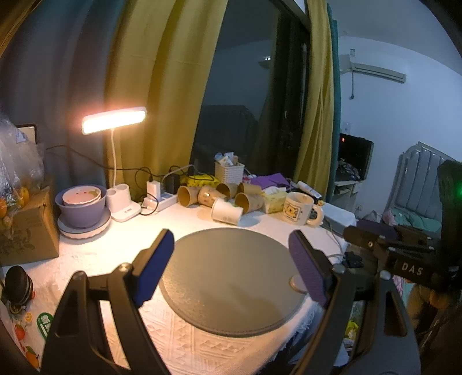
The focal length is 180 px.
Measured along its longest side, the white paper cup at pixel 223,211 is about 86 mm.
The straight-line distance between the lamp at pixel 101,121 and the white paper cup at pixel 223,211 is 391 mm.
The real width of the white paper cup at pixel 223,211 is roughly 59 mm.
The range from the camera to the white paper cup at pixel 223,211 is 502 mm.
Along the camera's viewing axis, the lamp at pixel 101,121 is 271 mm out.
